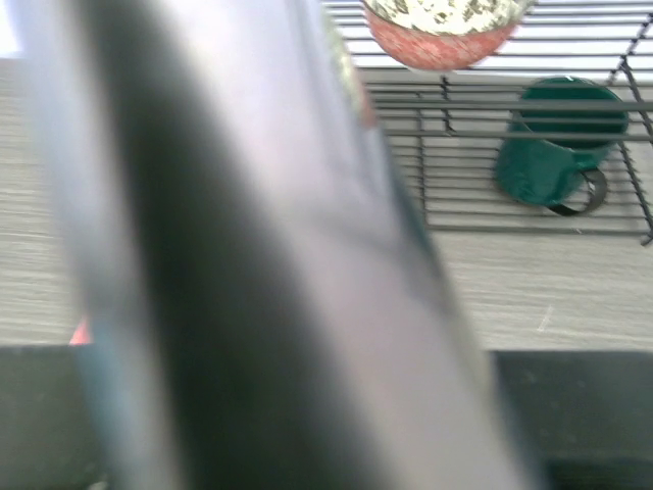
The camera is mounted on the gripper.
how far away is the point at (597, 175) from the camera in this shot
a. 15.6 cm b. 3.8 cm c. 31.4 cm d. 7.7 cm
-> c. 31.4 cm
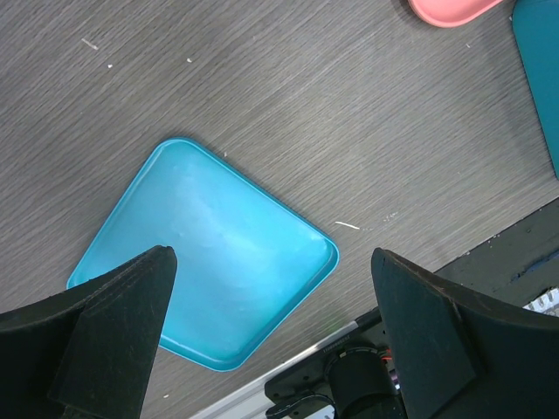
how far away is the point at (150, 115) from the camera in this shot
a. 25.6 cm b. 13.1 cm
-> a. 25.6 cm
